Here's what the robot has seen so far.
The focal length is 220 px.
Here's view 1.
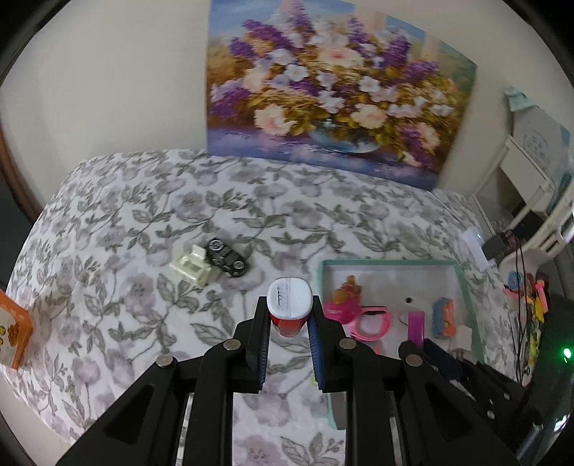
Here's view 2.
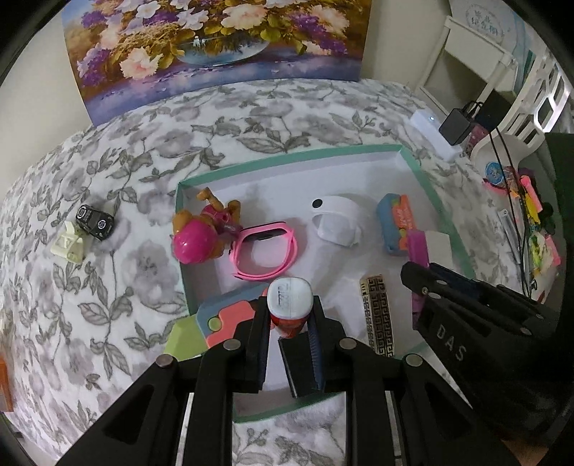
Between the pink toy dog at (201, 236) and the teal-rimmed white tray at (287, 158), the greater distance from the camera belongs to the teal-rimmed white tray.
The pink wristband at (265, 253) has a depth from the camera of 21 centimetres.
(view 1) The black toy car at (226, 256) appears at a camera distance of 30 centimetres.
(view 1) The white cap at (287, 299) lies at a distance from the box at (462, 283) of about 41 centimetres.
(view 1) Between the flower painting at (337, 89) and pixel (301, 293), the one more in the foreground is pixel (301, 293).
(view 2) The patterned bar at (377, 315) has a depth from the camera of 18 centimetres.
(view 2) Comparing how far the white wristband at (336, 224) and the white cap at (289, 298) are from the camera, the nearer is the white cap.
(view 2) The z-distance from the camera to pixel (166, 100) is 31 centimetres.
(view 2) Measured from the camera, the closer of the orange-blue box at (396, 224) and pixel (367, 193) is the orange-blue box at (396, 224).
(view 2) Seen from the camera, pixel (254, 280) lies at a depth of 19 centimetres.
